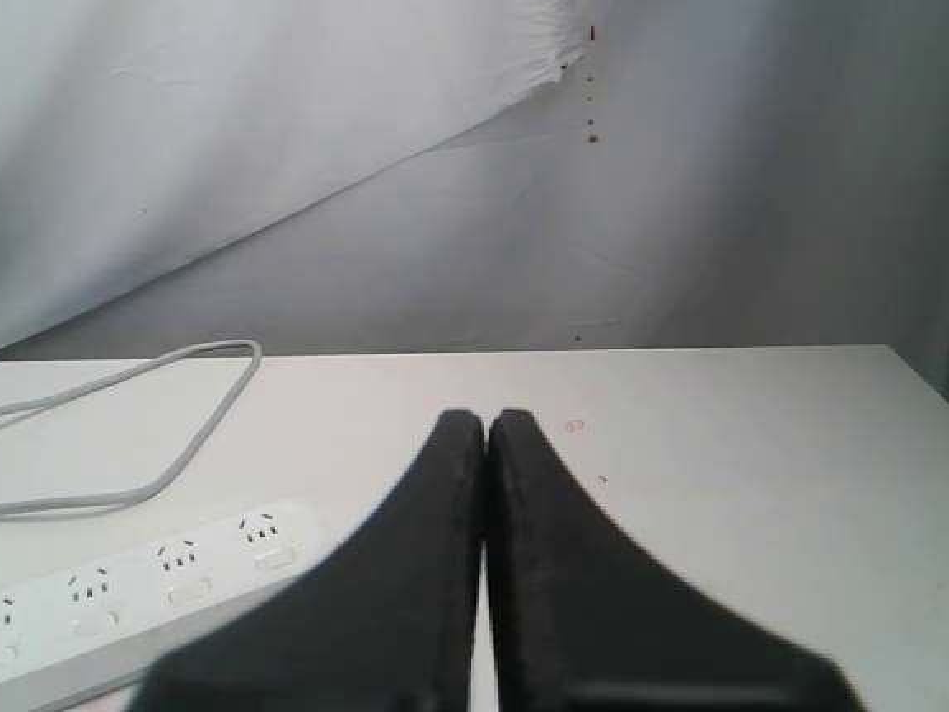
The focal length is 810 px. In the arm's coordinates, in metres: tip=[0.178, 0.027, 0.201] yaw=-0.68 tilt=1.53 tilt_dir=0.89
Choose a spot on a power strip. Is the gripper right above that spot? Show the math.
Power strip: pixel (129, 590)
Spot straight below the gripper: below the picture
Gap right in the picture ≈ -0.170 m
Gap up in the picture ≈ 0.211 m
Picture right, in the arm's axes = (cos(yaw), sin(yaw)) = (cos(-0.68), sin(-0.68)) = (0.778, -0.629)
Picture up, in the arm's axes = (-sin(yaw), cos(yaw)) = (0.629, 0.778)
Move = gap right × picture right + gap up × picture up = -0.170 × (0.778, -0.629) + 0.211 × (0.629, 0.778) = (0.000, 0.271) m
Target = tip + move = (0.178, 0.027) + (0.000, 0.271) = (0.178, 0.298) m
Distance to move = √(0.000² + 0.271²) = 0.271 m
Lined up (within 0.02 m)? 0.271 ≥ 0.02, so no
